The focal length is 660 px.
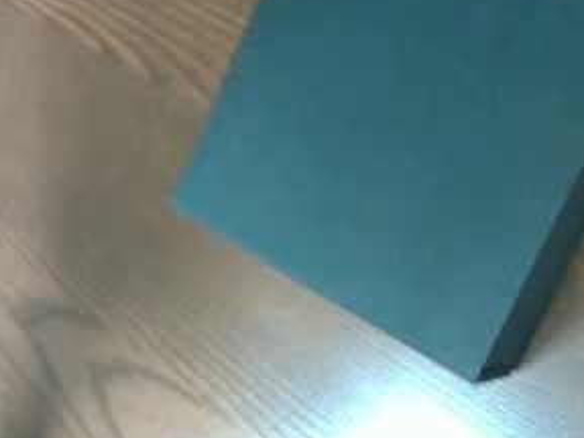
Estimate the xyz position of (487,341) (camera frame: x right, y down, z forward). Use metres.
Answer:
(0.087, 0.054, 0.282)

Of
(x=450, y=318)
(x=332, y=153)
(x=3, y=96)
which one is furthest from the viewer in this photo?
(x=3, y=96)

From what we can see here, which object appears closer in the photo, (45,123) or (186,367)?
(186,367)

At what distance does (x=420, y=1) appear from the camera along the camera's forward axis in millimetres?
326

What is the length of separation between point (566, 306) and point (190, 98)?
1.007 feet

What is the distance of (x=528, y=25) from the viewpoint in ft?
0.969

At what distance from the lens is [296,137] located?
35.2 centimetres

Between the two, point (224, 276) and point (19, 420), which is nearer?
point (224, 276)

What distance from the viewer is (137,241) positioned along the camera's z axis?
51.4cm

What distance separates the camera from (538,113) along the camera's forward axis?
0.938 feet

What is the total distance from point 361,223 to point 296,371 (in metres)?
0.143

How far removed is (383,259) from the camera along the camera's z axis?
31.5cm

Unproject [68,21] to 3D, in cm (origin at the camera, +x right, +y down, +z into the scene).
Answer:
(-18.2, -16.2, 58.9)

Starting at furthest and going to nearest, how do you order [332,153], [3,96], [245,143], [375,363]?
[3,96] → [375,363] → [245,143] → [332,153]

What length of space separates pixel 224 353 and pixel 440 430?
16.1 cm

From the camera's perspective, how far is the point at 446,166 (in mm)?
305

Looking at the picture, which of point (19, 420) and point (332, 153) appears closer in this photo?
point (332, 153)

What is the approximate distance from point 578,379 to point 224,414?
23.5 centimetres

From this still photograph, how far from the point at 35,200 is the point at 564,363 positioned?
44.0 cm

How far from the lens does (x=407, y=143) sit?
1.042 ft

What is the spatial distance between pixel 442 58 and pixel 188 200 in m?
0.162

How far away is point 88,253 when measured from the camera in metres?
0.539

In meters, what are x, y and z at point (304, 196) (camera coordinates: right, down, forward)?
(0.008, -0.011, 0.345)
